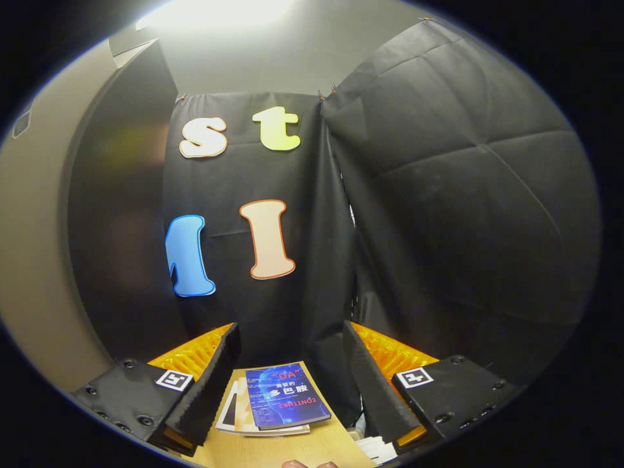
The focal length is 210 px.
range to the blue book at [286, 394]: 377 mm
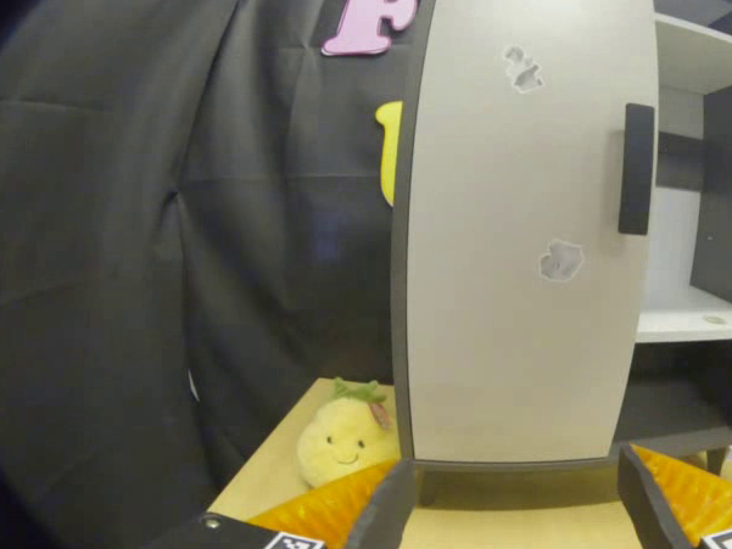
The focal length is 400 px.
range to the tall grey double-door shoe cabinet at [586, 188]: 336 mm
